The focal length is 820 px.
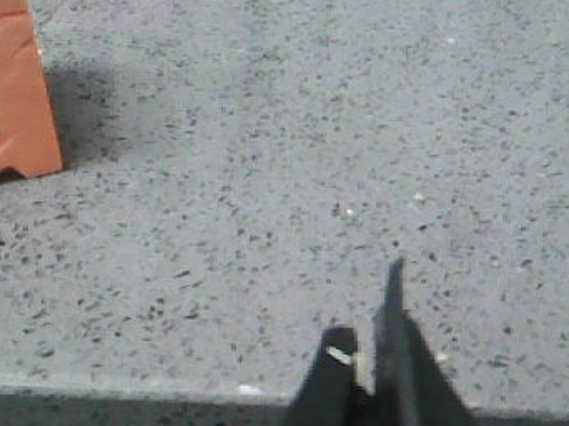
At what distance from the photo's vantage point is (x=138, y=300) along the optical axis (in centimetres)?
19.7

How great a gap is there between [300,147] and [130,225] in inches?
2.21

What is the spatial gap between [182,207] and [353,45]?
10.6 centimetres

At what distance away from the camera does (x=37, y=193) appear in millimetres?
229

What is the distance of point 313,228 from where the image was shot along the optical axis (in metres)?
0.215

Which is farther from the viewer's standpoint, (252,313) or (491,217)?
(491,217)

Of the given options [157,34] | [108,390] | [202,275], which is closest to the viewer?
[108,390]

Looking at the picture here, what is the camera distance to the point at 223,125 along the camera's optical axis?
0.254 m

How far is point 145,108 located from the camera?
261 mm

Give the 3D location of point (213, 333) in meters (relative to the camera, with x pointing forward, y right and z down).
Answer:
(0.188, -0.016, 0.027)

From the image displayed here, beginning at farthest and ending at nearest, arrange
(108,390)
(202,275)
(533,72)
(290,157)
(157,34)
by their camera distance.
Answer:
(157,34) > (533,72) > (290,157) > (202,275) > (108,390)

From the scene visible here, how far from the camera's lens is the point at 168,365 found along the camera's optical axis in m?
0.182

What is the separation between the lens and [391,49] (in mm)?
292

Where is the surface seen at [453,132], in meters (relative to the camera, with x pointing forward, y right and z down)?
(0.249, 0.052, -0.025)

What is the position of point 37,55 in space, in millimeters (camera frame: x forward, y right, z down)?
(213, -62, -40)

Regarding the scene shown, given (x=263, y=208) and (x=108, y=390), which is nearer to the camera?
(x=108, y=390)

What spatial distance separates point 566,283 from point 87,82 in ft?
0.543

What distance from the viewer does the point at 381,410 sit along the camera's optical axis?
0.316 feet

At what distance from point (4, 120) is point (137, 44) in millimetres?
85

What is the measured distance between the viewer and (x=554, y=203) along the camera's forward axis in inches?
8.71

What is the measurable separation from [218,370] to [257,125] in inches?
3.76

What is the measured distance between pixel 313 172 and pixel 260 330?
0.061 meters

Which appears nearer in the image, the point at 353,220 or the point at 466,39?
the point at 353,220
